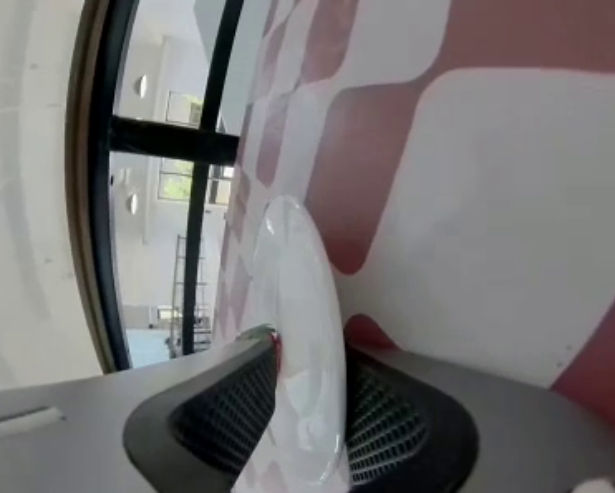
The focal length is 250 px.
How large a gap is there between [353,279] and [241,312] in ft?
0.681

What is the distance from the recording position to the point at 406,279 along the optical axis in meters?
0.081

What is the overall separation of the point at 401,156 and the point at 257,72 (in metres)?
0.286

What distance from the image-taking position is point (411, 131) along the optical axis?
0.077 metres

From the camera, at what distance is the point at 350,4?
10.1 centimetres

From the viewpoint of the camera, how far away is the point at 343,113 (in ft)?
0.367

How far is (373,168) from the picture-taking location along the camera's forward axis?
3.73 inches

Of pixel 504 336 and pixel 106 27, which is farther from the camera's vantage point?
pixel 106 27

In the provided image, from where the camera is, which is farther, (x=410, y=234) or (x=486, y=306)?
(x=410, y=234)

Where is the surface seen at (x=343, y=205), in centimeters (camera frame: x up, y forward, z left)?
(1.9, 11.3, -1.7)

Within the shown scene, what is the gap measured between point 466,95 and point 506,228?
0.129 ft

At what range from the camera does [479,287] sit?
0.059 m

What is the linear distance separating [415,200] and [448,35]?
0.185ft

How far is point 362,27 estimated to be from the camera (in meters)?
0.095

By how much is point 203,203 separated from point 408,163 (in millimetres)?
434

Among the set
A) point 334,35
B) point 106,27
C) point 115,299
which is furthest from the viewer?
point 115,299

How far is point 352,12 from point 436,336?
0.156 metres

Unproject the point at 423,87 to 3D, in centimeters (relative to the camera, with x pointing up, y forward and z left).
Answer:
(5.3, 7.0, -4.0)

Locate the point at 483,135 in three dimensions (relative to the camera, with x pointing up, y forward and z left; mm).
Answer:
(28, 55, -47)

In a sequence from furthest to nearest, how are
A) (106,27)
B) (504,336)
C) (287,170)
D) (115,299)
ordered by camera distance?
(115,299) > (106,27) > (287,170) > (504,336)

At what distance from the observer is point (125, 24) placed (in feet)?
0.791

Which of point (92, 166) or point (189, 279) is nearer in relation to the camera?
point (92, 166)

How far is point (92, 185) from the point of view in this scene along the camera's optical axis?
0.334 m
